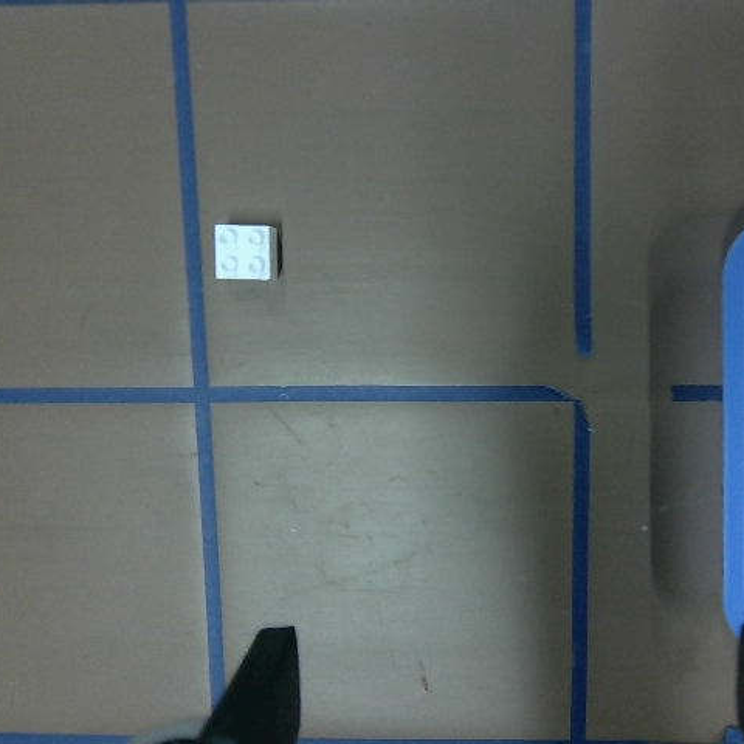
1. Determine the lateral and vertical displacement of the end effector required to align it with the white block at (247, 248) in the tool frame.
You'd move 14.7 cm to the left and 10.2 cm up.
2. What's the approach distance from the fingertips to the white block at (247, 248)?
Close to 28.6 cm.
